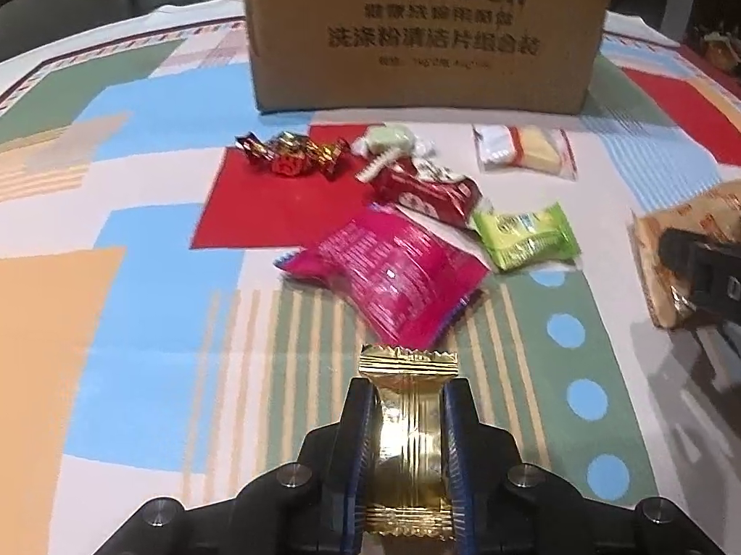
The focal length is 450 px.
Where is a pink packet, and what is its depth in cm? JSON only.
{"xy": [399, 271], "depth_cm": 15.1}
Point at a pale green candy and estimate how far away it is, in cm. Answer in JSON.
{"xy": [388, 140], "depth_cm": 23.8}
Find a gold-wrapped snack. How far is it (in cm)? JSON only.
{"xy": [410, 439], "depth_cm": 10.9}
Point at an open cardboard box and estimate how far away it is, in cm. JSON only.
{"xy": [428, 3], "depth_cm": 22.5}
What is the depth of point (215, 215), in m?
0.20
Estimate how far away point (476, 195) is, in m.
0.21
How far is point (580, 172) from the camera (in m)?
0.24
